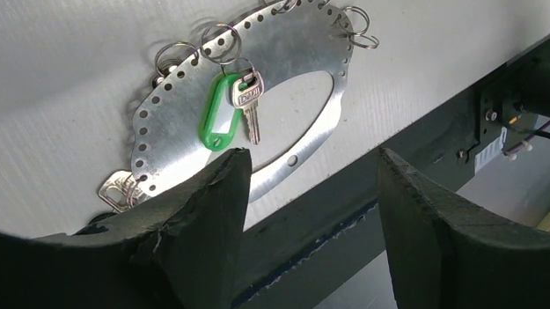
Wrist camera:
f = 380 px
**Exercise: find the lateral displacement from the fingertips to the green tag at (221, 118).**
left by 0.057 meters

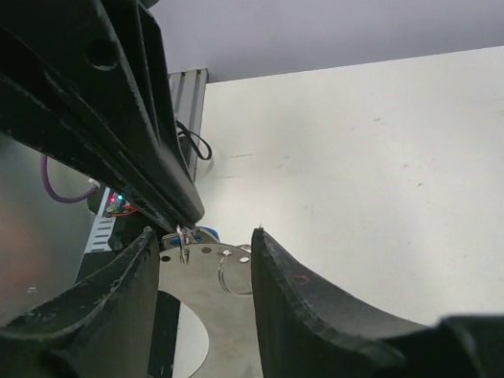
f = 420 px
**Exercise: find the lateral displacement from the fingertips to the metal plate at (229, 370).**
right by 0.011 meters

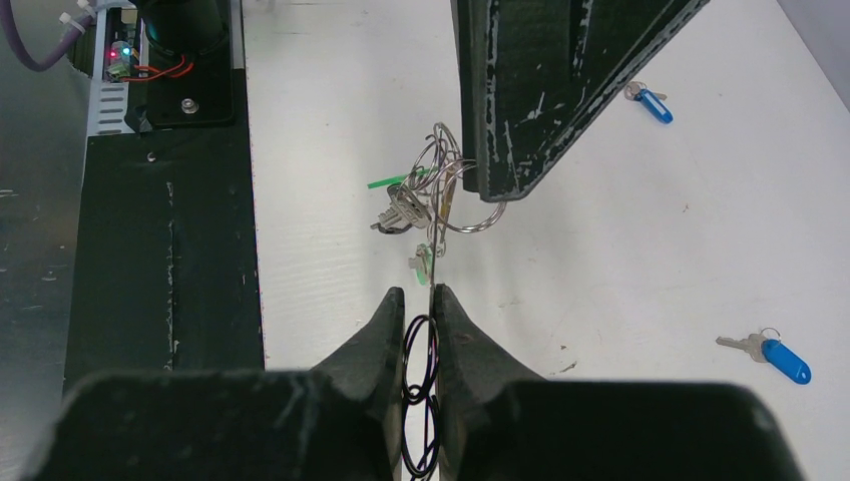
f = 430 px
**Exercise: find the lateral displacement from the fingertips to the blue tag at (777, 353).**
right by 0.310 meters

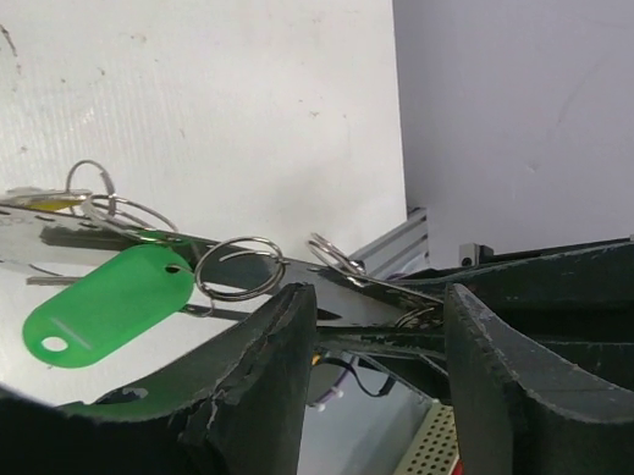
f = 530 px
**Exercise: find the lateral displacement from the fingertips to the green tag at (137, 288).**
left by 0.063 meters

